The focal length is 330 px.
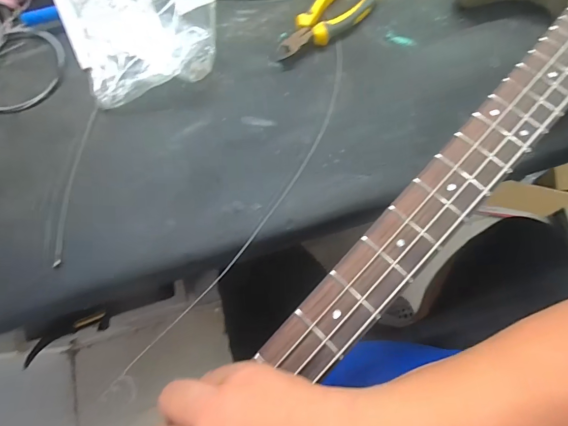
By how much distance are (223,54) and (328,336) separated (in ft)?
1.082

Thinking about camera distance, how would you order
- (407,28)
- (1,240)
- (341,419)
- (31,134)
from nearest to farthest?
(341,419) → (1,240) → (31,134) → (407,28)

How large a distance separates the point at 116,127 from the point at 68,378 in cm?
87.8

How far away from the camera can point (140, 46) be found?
380 millimetres

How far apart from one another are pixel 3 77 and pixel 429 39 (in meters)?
0.501

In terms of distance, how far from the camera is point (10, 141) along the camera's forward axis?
1.135 ft

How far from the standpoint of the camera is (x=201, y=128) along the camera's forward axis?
0.349 m

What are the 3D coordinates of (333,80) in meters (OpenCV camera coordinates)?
(0.057, -0.152, 0.369)

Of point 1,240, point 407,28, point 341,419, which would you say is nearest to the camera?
point 341,419

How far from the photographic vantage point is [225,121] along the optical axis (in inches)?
13.87

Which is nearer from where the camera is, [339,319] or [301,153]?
[339,319]

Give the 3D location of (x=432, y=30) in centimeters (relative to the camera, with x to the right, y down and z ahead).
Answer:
(17.7, -21.7, 38.3)

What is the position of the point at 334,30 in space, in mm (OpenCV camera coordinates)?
(59, -212, 374)

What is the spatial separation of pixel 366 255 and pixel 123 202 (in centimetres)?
24.3

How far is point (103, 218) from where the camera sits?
0.326 m

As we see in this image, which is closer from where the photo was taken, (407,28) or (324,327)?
(324,327)

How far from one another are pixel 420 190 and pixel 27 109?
16.43 inches

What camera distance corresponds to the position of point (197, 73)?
341mm

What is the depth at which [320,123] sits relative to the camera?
35.0 cm

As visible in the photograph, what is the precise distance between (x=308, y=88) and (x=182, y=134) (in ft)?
0.487

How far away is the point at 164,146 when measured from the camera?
34.3 cm

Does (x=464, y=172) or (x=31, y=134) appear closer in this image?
(x=464, y=172)

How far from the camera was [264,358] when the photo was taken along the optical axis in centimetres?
22.9
